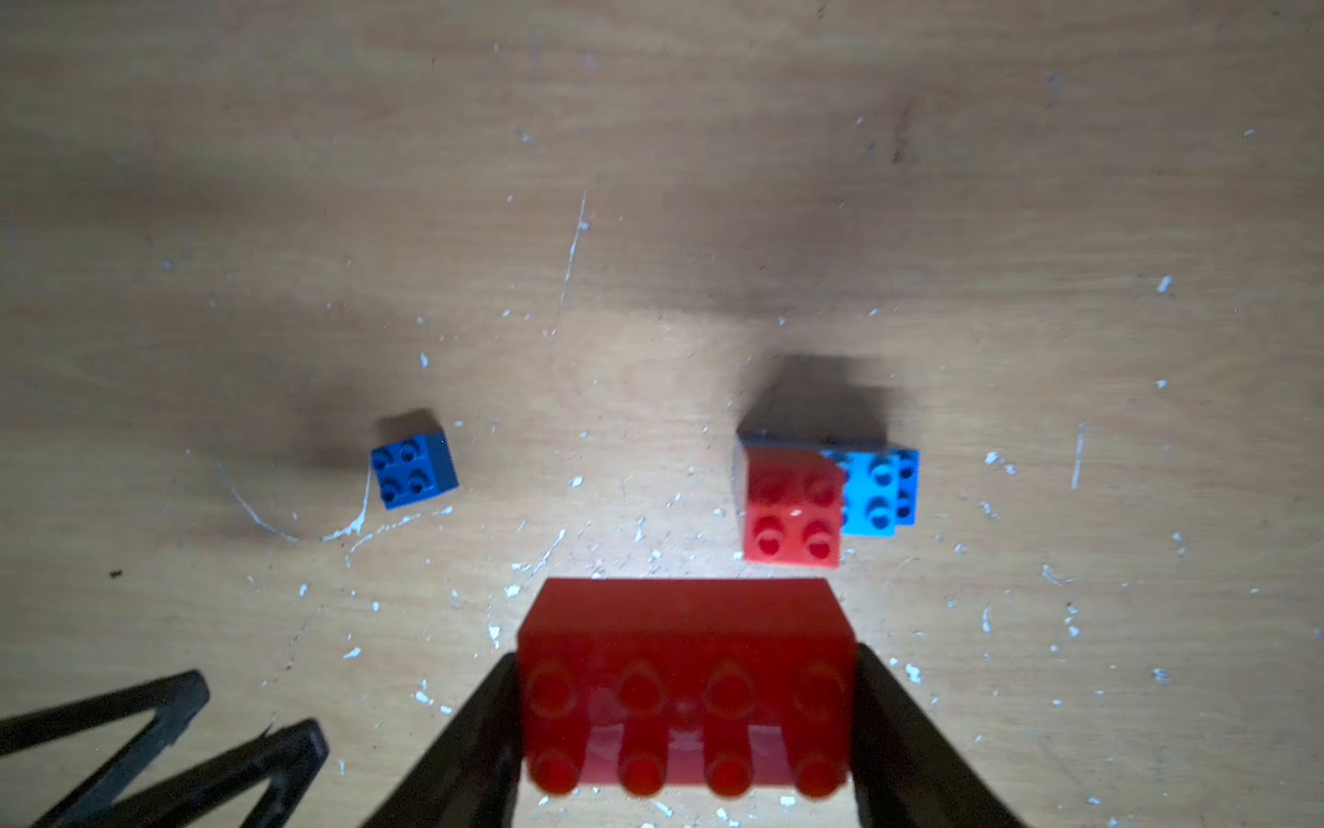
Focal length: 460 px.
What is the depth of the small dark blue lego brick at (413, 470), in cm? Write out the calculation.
Physical size ≈ 3.0 cm
Edge pixels: (405, 440), (422, 500)
Apparent size = √((422 - 405)² + (500 - 440)²) = 62 px
Depth = focal length × physical size / apparent size = 460 × 3.0 / 62 = 22.3 cm
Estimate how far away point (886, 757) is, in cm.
7.4
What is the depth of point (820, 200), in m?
0.237
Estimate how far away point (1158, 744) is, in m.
0.235
